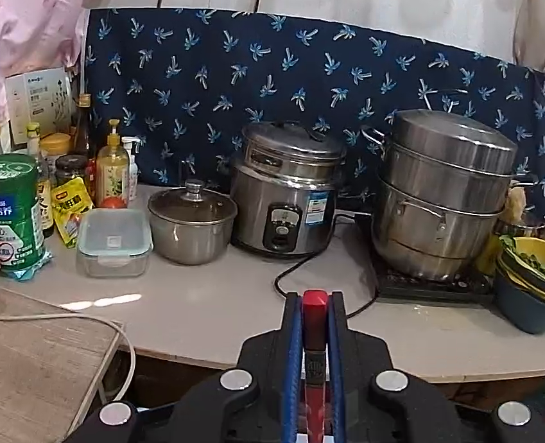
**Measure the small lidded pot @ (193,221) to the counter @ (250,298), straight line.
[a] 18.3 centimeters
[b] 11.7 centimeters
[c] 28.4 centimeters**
[a] 18.3 centimeters

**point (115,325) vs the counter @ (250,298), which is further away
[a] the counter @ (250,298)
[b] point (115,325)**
[a] the counter @ (250,298)

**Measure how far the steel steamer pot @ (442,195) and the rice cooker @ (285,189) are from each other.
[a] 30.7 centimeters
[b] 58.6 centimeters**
[a] 30.7 centimeters

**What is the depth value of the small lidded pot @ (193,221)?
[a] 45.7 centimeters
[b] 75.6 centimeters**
[b] 75.6 centimeters

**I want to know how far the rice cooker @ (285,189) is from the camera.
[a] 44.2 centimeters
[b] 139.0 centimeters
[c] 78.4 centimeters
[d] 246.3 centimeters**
[c] 78.4 centimeters

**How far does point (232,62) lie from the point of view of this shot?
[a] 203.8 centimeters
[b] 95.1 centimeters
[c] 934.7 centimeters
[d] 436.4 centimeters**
[b] 95.1 centimeters

